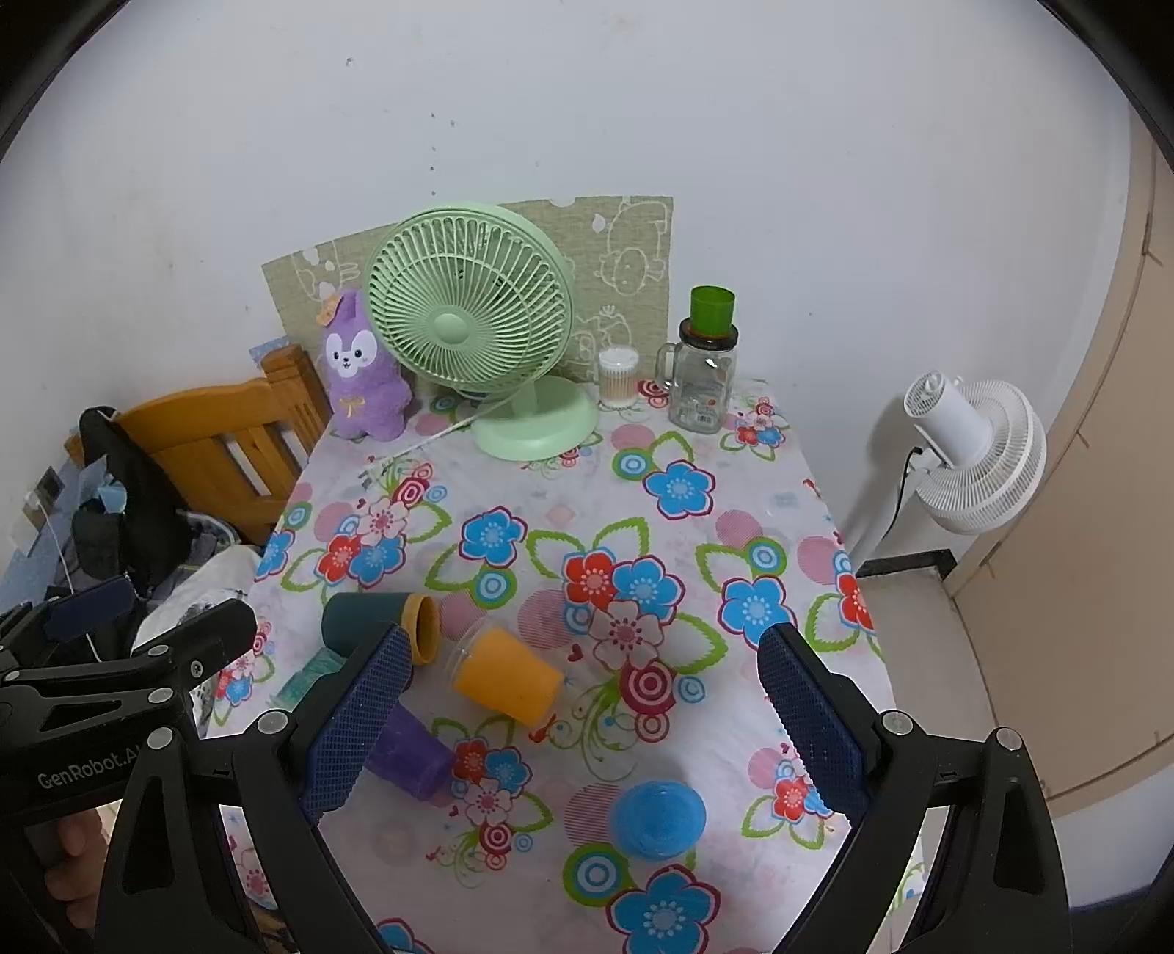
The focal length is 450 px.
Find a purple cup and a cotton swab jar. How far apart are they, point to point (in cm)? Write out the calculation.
Purple cup: pixel (407, 756), depth ≈ 28.4 cm
Cotton swab jar: pixel (618, 376), depth ≈ 58.9 cm
Offset in the image plane ≈ 40.3 cm
Depth offset = 58.9 − 28.4 = 30.5 cm
Total distance = √(offset in the image plane² + depth offset²) = √(40.3² + 30.5²) = 50.5 cm
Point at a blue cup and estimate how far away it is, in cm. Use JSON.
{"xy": [658, 818], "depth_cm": 23.5}
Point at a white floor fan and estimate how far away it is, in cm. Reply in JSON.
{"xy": [968, 448], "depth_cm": 52.6}
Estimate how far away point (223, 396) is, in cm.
59.5
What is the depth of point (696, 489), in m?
0.519
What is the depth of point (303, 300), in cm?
54.0
